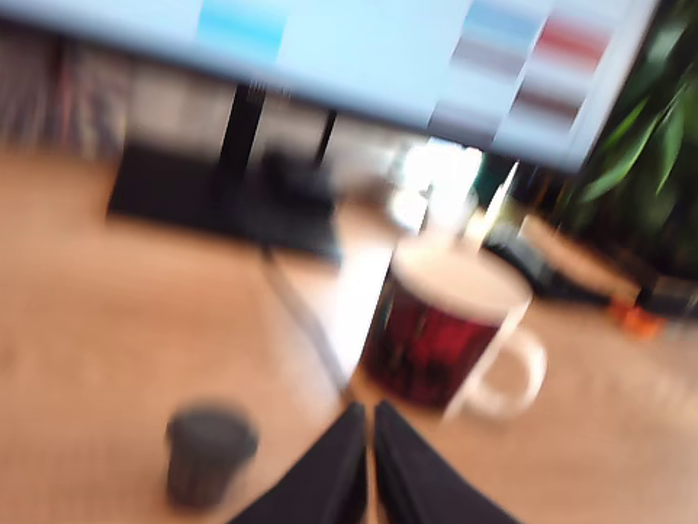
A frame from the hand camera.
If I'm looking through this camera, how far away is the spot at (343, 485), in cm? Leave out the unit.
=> 9.7
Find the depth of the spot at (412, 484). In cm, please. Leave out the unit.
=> 9.6
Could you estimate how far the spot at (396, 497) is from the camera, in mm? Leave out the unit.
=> 94
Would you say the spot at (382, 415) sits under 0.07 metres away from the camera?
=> Nope.
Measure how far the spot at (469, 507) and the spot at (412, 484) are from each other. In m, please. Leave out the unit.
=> 0.010
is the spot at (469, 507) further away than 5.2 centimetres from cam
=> Yep.
